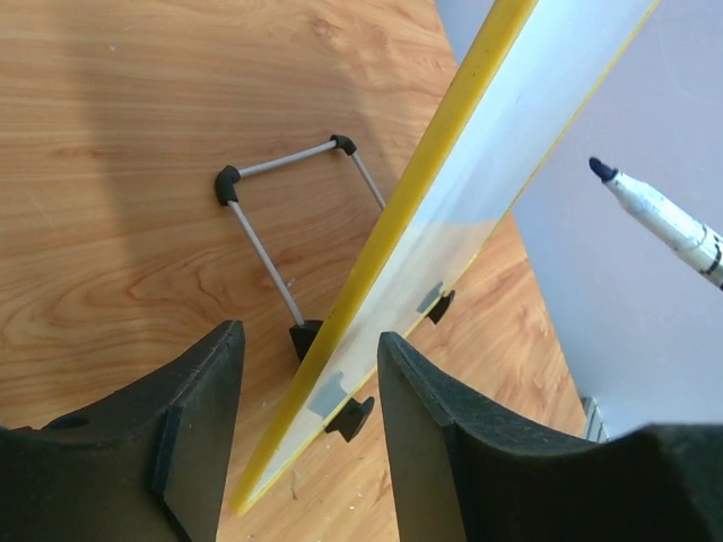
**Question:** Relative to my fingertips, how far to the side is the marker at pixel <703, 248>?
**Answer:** right: 10.1 centimeters

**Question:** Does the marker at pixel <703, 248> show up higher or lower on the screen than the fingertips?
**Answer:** higher

